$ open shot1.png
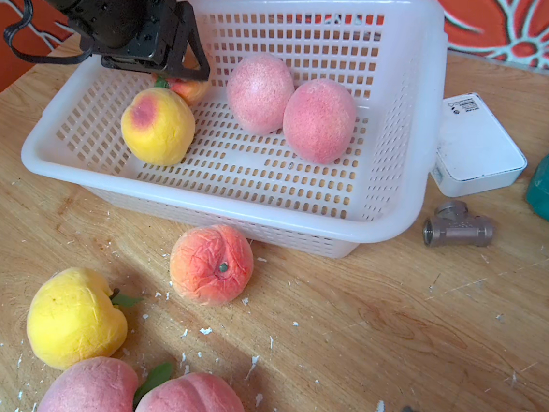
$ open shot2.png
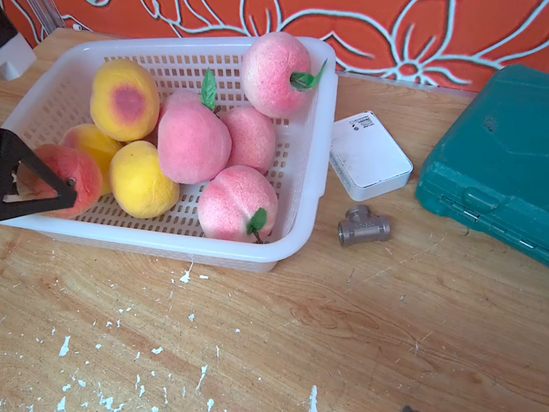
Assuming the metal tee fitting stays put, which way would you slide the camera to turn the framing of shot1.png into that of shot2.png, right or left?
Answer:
Right
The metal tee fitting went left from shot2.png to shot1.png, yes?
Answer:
No
